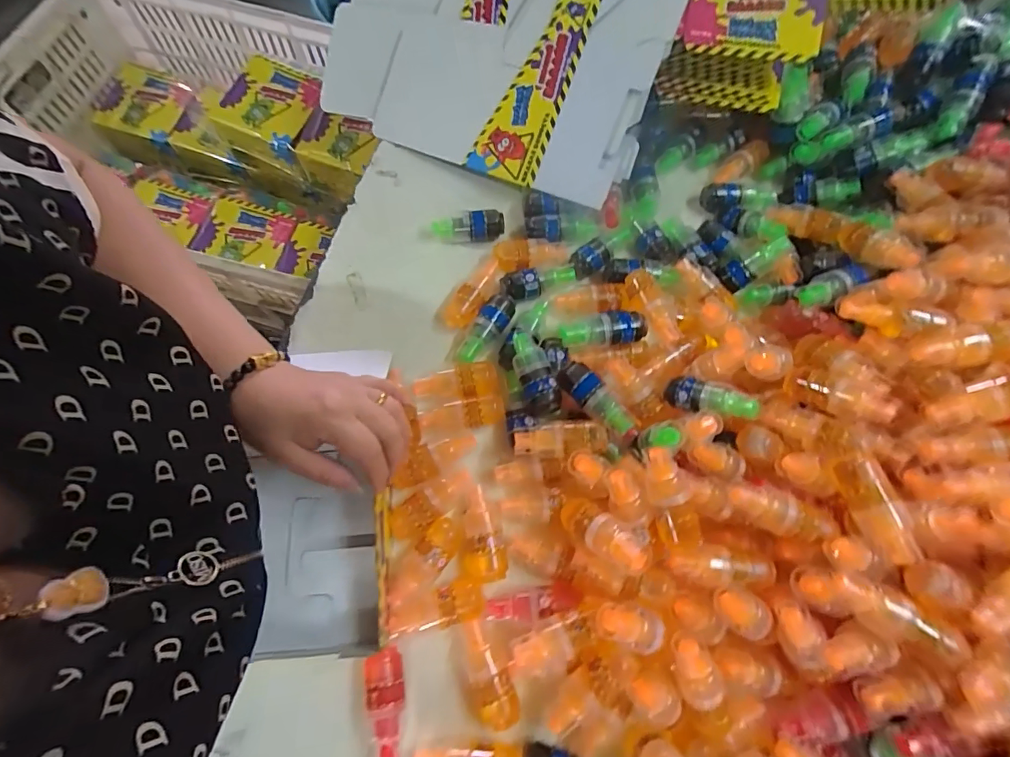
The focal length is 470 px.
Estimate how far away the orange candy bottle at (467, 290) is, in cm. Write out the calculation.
Edge pixels: (496, 261), (444, 328)
True size ≈ 8.6 cm
Apparent size = sqrt((496 - 444)^2 + (328 - 261)^2) = 85 px
Distance from the camera = focal length * true size / apparent size = 470 * 8.6 / 85 = 47.6 cm
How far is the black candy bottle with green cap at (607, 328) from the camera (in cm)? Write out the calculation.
Edge pixels: (557, 331), (646, 325)
True size ≈ 8.5 cm
Apparent size = sqrt((646 - 557)^2 + (331 - 325)^2) = 89 px
Distance from the camera = focal length * true size / apparent size = 470 * 8.5 / 89 = 44.9 cm
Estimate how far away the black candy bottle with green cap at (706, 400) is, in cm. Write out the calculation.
Edge pixels: (665, 389), (760, 409)
True size ≈ 8.5 cm
Apparent size = sqrt((760 - 665)^2 + (409 - 389)^2) = 97 px
Distance from the camera = focal length * true size / apparent size = 470 * 8.5 / 97 = 41.2 cm
